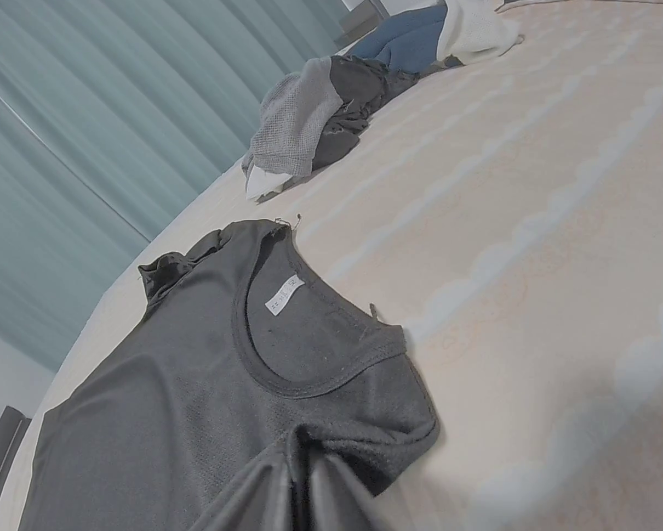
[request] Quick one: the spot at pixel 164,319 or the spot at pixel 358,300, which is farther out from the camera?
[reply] the spot at pixel 164,319
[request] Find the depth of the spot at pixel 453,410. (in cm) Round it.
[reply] 9 centimetres
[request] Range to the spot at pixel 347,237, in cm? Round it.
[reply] 21 centimetres
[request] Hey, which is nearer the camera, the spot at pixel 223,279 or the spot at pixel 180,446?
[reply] the spot at pixel 180,446
